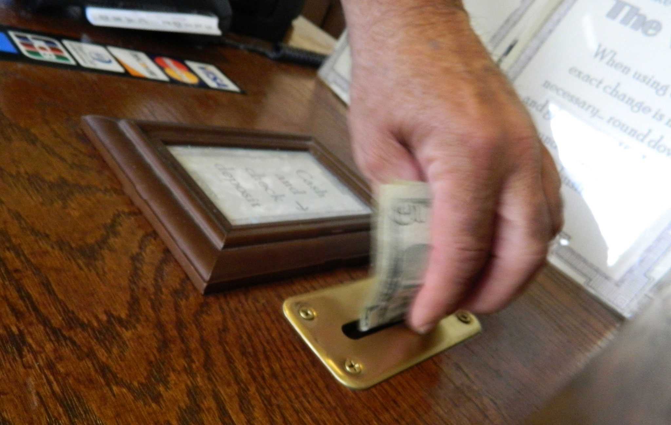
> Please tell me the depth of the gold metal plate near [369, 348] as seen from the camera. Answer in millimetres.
~365 mm.
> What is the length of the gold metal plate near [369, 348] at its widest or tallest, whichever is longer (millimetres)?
~97 mm.
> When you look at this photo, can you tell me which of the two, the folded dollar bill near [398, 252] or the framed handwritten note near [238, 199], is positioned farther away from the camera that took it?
The framed handwritten note.
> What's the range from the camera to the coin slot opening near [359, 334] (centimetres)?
~37.4 cm.
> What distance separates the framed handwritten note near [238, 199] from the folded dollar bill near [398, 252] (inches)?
~3.9 in.
